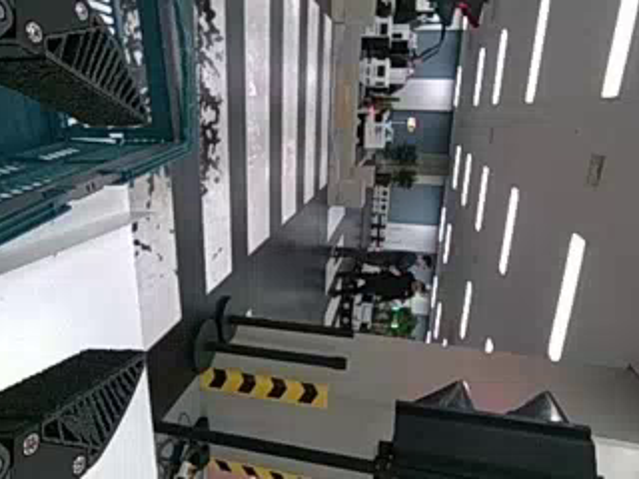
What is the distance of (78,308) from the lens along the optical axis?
510mm

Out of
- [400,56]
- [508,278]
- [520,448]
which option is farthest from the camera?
[400,56]

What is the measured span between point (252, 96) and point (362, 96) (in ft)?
20.81

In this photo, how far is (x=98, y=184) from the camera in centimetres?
31.4

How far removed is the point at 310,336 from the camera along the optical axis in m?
3.23

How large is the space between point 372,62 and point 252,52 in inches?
229.70

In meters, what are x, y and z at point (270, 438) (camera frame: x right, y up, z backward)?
(-0.301, -1.216, -2.633)

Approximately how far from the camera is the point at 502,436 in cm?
164.8

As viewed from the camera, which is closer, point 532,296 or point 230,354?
point 230,354

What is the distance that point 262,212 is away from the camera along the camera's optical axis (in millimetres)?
3540

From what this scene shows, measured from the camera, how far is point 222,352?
8.431 ft

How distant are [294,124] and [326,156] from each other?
75.13 inches

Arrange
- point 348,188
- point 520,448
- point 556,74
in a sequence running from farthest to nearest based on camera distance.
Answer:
1. point 348,188
2. point 556,74
3. point 520,448

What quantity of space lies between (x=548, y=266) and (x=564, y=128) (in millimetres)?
1416

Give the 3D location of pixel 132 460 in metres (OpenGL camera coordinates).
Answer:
(-0.285, -0.337, -0.647)

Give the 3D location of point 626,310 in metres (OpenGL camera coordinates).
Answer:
(2.099, -0.487, -3.026)

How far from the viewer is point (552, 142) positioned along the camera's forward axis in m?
4.76

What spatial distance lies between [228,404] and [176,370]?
495 millimetres

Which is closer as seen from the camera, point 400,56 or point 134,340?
point 134,340

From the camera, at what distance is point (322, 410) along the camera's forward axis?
253.1 centimetres

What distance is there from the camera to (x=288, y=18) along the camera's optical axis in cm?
375.7

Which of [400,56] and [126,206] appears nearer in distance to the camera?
[126,206]

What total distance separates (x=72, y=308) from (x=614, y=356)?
3614 mm
